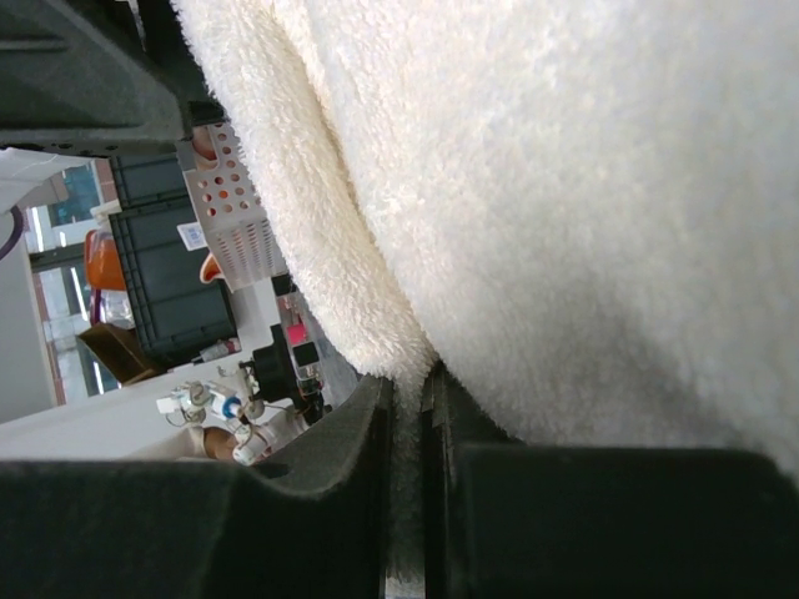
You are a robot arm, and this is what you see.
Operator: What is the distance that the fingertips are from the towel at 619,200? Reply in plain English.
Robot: My estimate: 3.5 inches.
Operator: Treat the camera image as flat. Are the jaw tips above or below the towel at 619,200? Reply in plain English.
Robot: In the camera image, the jaw tips are below the towel at 619,200.
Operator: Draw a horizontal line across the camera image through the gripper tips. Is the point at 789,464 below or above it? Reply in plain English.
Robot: In the camera image, the point at 789,464 is below the gripper tips.
